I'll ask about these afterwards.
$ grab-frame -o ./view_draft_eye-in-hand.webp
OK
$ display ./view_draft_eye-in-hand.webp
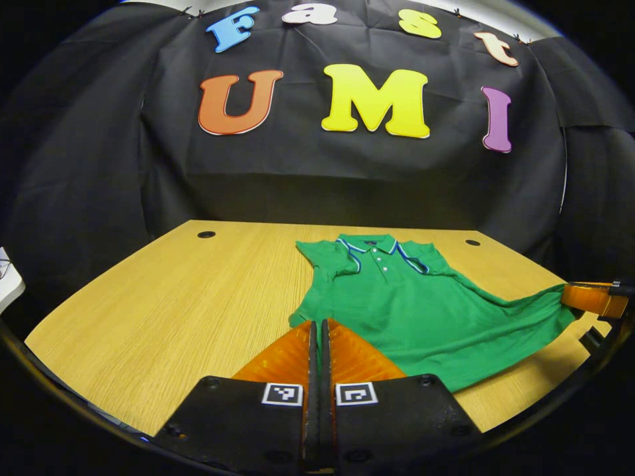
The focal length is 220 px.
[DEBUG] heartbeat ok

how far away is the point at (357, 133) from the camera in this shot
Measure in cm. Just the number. 56.5
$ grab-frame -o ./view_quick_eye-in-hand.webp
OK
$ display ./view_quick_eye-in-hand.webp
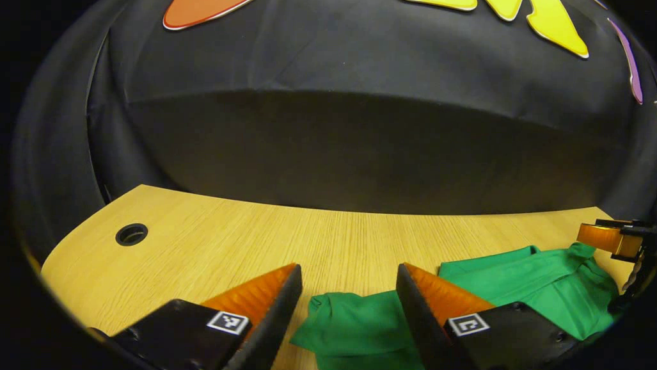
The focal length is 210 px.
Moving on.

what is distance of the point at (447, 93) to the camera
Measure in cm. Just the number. 16.3
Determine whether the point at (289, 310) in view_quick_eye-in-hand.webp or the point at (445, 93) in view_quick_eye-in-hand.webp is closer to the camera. point at (289, 310) in view_quick_eye-in-hand.webp
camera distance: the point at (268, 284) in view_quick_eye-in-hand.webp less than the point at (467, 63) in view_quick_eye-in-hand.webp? yep
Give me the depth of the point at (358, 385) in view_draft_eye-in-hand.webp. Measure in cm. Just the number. 6.0
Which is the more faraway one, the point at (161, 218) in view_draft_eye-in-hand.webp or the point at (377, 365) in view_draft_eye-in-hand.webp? point at (161, 218) in view_draft_eye-in-hand.webp
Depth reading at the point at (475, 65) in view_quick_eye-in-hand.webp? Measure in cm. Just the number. 13.8
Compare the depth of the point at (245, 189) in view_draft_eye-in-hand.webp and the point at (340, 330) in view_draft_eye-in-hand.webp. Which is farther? point at (245, 189) in view_draft_eye-in-hand.webp
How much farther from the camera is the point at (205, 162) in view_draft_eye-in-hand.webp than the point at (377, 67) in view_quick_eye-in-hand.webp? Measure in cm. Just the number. 42.0
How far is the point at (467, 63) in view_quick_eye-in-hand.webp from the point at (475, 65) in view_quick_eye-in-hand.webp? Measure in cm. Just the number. 1.0
